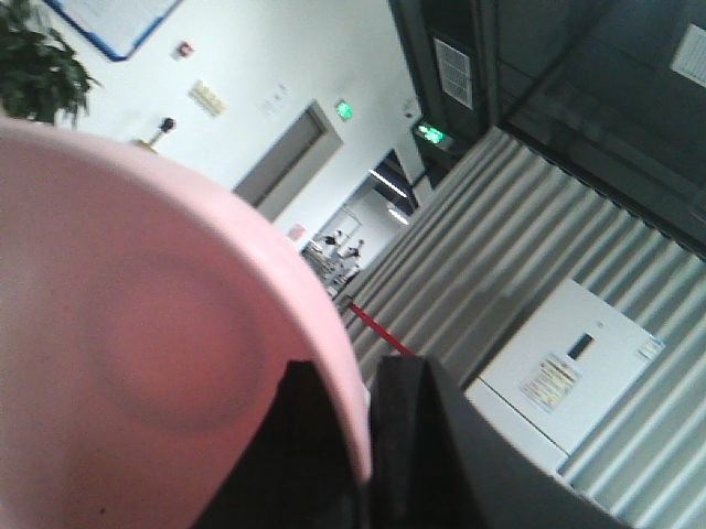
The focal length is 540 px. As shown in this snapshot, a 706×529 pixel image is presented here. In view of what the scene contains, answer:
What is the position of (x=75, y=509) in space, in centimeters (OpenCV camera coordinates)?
(-7.3, 6.9, 14.6)

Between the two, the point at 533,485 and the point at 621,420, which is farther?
the point at 621,420

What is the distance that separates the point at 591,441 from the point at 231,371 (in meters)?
3.726

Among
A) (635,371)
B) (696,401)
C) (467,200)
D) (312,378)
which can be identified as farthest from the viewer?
(467,200)

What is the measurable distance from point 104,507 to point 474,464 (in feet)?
0.388

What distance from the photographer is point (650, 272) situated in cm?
348.1

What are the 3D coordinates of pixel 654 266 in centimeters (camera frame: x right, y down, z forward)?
(193.8, 9.1, 348.3)

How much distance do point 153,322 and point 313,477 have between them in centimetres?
8.9

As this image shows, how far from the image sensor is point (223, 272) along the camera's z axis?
14.3cm

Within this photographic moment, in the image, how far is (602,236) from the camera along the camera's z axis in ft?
12.007

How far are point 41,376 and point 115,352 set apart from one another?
0.019m

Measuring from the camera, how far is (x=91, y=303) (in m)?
0.147

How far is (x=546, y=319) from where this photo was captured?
2937 millimetres

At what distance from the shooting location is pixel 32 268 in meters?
0.137

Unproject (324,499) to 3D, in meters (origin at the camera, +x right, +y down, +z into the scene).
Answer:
(-0.003, 0.033, 0.074)

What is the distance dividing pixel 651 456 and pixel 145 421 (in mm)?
3779

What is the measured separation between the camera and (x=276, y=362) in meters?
0.147

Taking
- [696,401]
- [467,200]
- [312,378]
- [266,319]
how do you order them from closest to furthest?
[312,378]
[266,319]
[696,401]
[467,200]

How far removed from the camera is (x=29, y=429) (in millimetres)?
146

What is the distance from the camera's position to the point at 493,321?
375.2 cm

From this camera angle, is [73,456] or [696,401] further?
[696,401]

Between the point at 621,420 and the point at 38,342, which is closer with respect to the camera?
the point at 38,342
